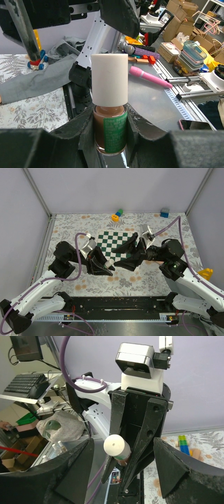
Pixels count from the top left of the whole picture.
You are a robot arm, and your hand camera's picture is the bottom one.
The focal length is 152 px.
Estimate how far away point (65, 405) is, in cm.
132.6
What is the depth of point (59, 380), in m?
0.717
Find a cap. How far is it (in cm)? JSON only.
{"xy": [115, 445], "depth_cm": 15.7}
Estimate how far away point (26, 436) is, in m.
2.196
